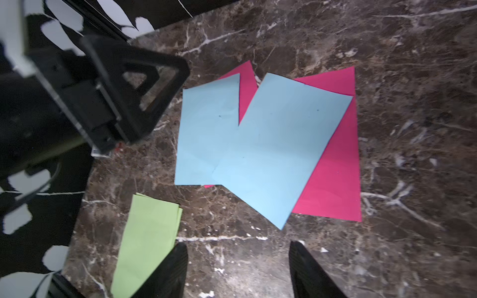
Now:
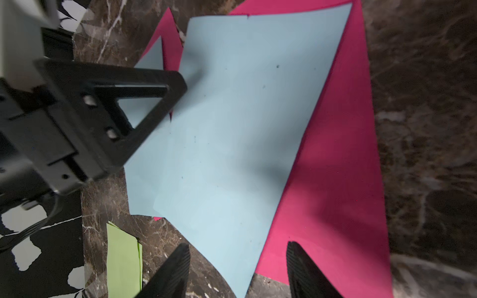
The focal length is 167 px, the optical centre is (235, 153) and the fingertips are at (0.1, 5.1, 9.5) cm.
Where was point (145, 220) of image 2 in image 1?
[192, 188]
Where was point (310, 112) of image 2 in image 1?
[331, 134]
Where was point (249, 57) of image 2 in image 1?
[302, 102]
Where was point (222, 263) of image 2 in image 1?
[266, 209]
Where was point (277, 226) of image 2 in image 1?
[309, 185]
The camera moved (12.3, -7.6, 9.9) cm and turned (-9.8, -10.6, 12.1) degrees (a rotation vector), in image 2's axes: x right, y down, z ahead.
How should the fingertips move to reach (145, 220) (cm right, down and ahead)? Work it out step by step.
Same point in image 1: (192, 188)
Lens distortion: small
With the camera's turn undone = (192, 188) rotated by (9.8, 10.6, -12.1) degrees = (229, 163)
Shift in x = 229 - 145 = 84 px
Pixels from centre = 229 - 235 = -6 px
Depth = (focal length × move right - pixels from centre × move ahead) / shift = (167 × 12.3 - (-6) × 9.9) / 84 = (2054.1 - (-59.4)) / 84 = 2113.5 / 84 = 25.2 cm
Right of the camera ≈ -13.7 cm
Down from the camera ≈ 9.4 cm
Offset = (right, down, depth) - fingertips = (-13.7, 9.4, 25.2) - (0.1, 5.1, 9.5) = (-13.8, 4.3, 15.7) cm
Is that point where the fingertips would close? no
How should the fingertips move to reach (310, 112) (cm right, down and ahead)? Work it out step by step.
Same point in image 1: (331, 134)
Lens distortion: small
With the camera's turn undone = (331, 134) rotated by (9.8, 10.6, -12.1) degrees = (373, 72)
Shift in x = 373 - 310 = 63 px
Pixels from centre = 373 - 235 = 138 px
Depth = (focal length × move right - pixels from centre × move ahead) / shift = (167 × 12.3 - 138 × 9.9) / 63 = (2054.1 - 1366.2) / 63 = 687.9 / 63 = 10.9 cm
Right of the camera ≈ 4.8 cm
Down from the camera ≈ -2.4 cm
Offset = (right, down, depth) - fingertips = (4.8, -2.4, 10.9) - (0.1, 5.1, 9.5) = (4.7, -7.5, 1.4) cm
Is that point where the fingertips would close? no
